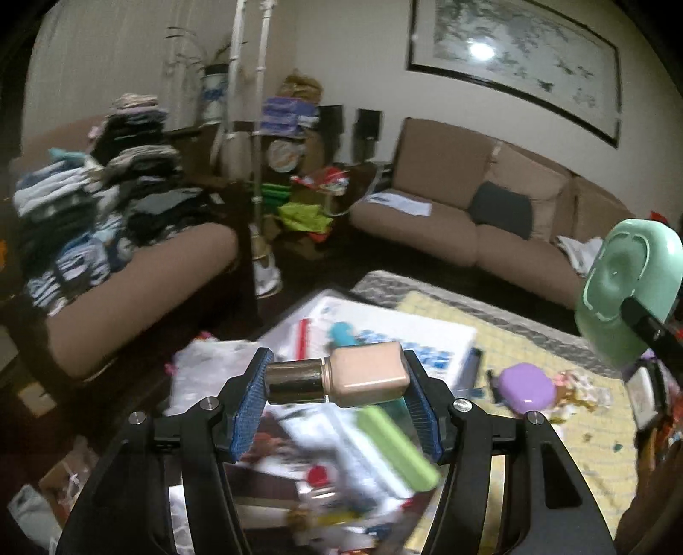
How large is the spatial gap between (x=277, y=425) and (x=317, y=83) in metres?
2.097

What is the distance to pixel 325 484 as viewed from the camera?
17.7 cm

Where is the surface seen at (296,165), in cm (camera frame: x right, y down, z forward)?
(-25.6, -76.9, 158.8)

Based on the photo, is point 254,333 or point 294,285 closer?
point 254,333

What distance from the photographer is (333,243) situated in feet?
4.655

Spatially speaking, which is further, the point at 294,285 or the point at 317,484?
the point at 294,285

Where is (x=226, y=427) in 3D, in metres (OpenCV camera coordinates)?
(-0.034, 0.045, 0.069)

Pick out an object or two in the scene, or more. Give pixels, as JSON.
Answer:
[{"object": "white-and-blue printed box", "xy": [384, 337]}]

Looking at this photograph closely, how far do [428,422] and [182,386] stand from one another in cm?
25.3

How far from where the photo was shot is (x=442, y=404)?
8.3cm

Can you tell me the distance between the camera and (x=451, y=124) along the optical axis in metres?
1.394

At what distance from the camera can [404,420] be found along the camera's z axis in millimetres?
220

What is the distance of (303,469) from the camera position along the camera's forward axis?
187 millimetres

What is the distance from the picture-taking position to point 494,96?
3.833 ft

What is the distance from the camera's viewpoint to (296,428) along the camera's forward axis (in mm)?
220

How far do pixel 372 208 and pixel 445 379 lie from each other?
3.414ft

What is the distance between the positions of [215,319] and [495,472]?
0.921 meters

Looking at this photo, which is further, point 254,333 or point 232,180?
point 232,180
